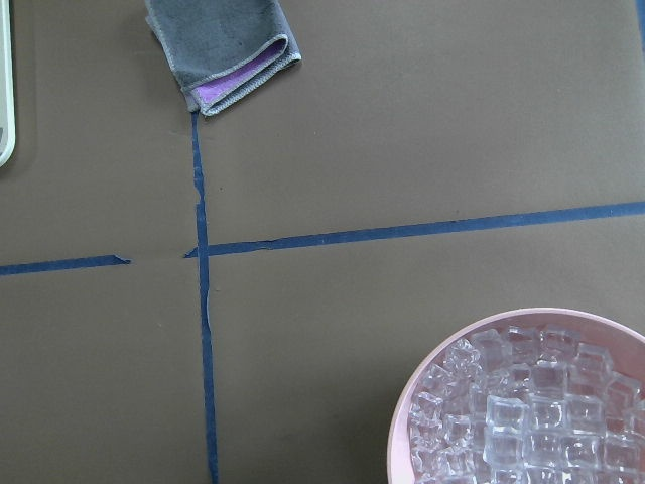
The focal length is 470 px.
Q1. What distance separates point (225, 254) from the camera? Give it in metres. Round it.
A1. About 0.44 metres

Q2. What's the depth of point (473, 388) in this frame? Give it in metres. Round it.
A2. About 0.34 metres

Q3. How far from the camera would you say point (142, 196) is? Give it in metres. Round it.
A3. About 0.45 metres

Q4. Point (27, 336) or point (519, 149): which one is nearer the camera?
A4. Point (519, 149)

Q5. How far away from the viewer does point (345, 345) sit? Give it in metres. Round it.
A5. About 0.41 metres

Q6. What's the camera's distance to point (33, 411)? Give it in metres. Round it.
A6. About 0.45 metres

